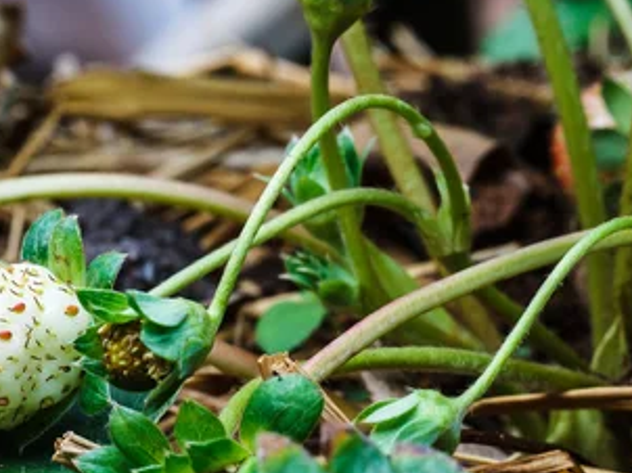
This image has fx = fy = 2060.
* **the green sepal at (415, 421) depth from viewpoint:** 9 inches
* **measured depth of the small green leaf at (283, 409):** 9 inches
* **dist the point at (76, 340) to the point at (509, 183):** 5 inches
